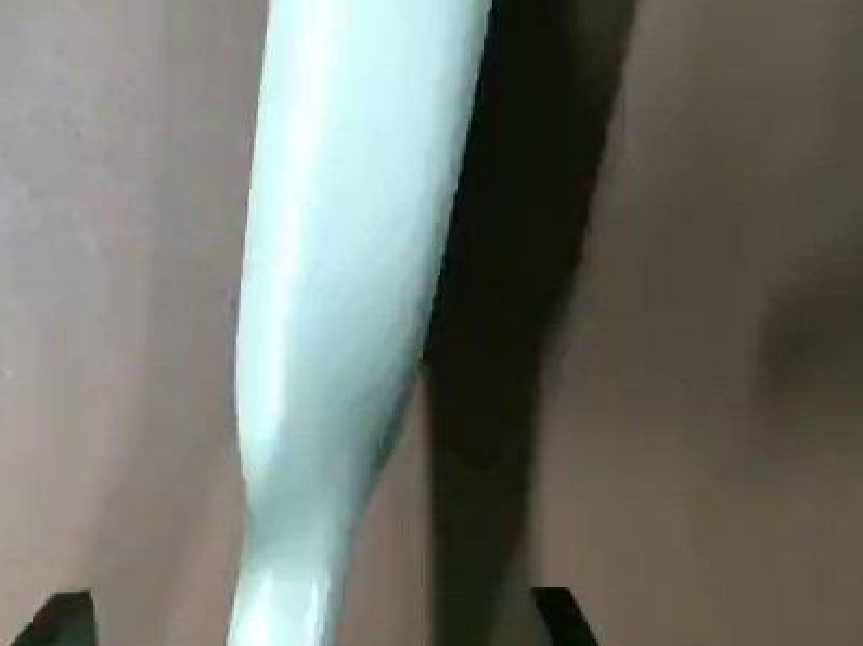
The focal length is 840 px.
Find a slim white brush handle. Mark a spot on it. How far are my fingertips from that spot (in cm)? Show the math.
Where the fingertips would meet: at (318, 607), depth ≈ 15.6 cm
Slim white brush handle: at (363, 178), depth ≈ 14.0 cm
Ahead = object depth − fingertip depth = 14.0 − 15.6 = -1.6 cm
Right of the fingertips ≈ 0.8 cm
Down from the fingertips ≈ -7.7 cm
Distance = √(ahead² + right² + down²) = √((-1.6)² + 0.8² + (-7.7)²) = 7.9 cm
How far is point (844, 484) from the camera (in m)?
0.221
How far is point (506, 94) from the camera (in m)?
0.199
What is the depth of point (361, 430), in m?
0.153
